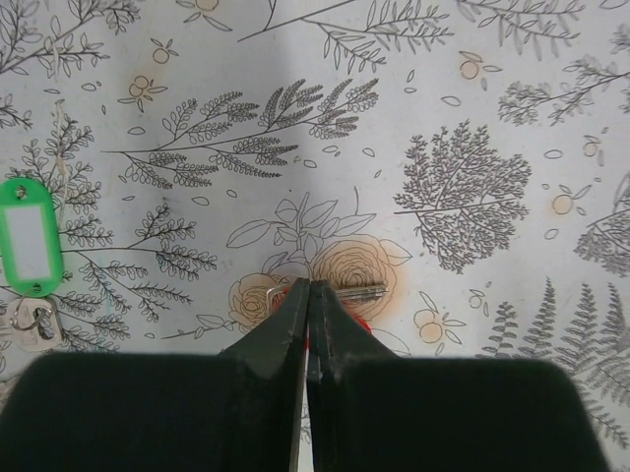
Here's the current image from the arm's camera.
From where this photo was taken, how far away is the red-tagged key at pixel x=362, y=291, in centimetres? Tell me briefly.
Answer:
16.9 cm, roughly.
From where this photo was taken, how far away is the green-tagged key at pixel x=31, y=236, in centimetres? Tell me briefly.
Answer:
15.4 cm, roughly.
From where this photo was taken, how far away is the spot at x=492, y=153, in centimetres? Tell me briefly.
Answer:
16.2 cm, roughly.
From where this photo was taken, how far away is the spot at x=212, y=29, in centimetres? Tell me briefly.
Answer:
14.7 cm, roughly.
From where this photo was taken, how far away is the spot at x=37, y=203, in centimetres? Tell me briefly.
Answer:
15.3 cm, roughly.
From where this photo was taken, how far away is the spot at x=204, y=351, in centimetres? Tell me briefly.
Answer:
16.9 cm, roughly.
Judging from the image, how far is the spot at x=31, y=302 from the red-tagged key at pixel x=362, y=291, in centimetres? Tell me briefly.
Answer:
That's roughly 14.0 cm.
